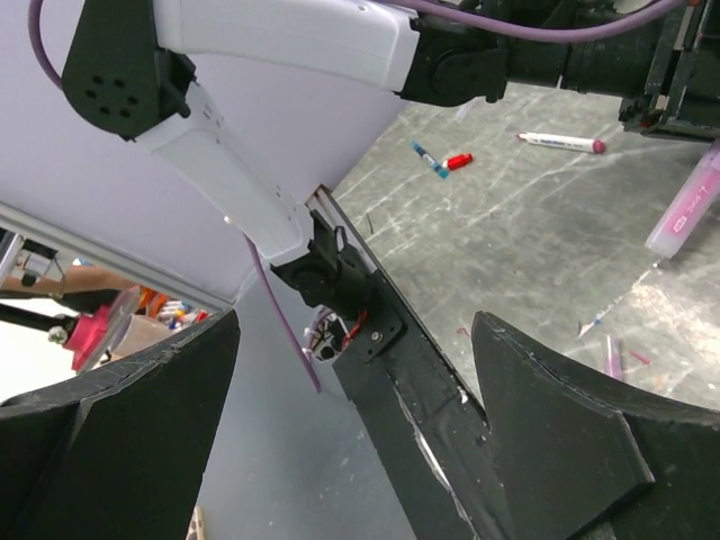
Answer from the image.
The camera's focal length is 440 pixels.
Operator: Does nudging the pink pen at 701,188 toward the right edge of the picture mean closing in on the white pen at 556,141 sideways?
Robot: no
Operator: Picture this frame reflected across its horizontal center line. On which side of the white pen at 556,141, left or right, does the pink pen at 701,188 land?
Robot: right
